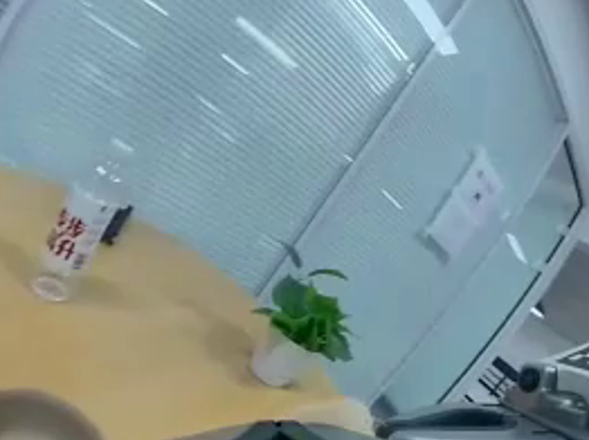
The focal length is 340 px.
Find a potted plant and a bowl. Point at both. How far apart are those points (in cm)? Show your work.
Potted plant: pixel (309, 322), depth ≈ 53.4 cm
Bowl: pixel (10, 436), depth ≈ 21.5 cm
Difference in the image plane ≈ 27.5 cm
Depth difference = 53.4 - 21.5 = 31.9 cm
Distance = √(difference in the image plane² + depth difference²) = √(27.5² + 31.9²) = 42.1 cm
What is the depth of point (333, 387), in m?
0.707
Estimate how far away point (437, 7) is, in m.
0.999
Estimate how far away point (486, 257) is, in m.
1.621
